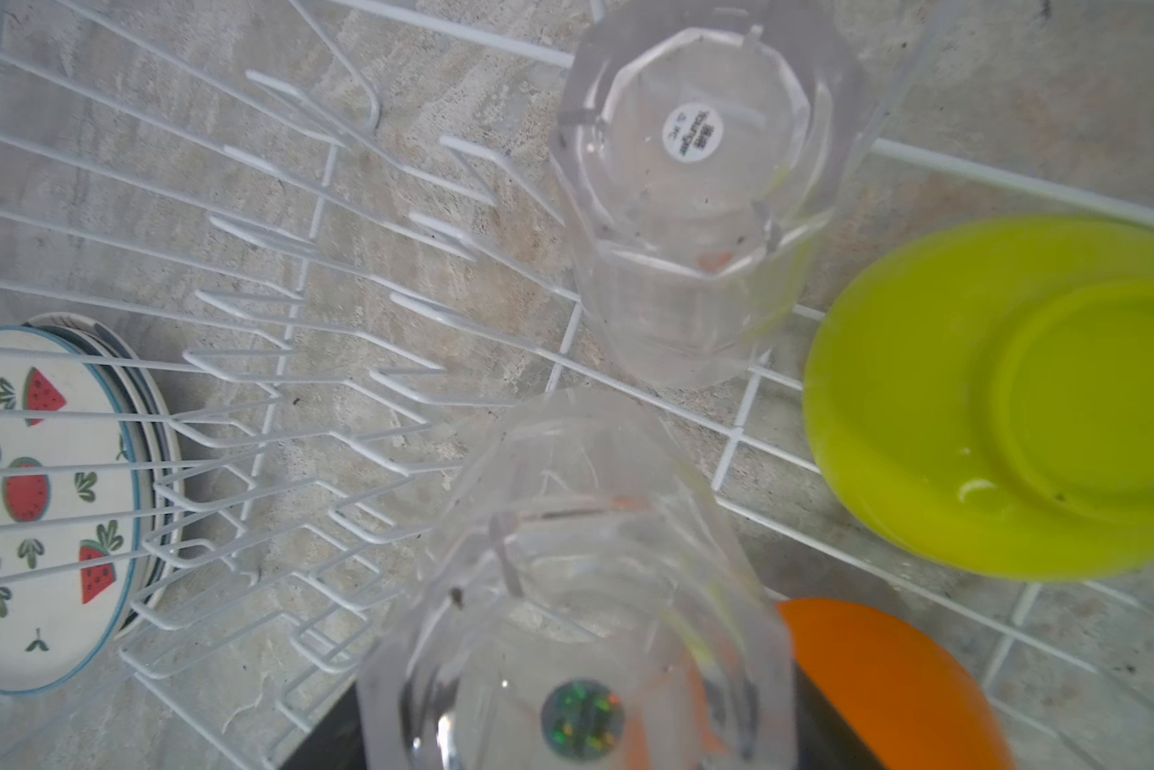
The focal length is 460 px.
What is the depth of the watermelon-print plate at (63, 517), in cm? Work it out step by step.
Physical size ~ 19.7 cm
Edge pixels: (50, 335), (50, 685)
Size in the image = 685 - 335 = 350 px
Distance from the camera = focal length * physical size / size in the image = 460 * 19.7 / 350 = 25.9 cm
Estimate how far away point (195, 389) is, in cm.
29.3
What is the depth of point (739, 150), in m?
0.098
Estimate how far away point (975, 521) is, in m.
0.124
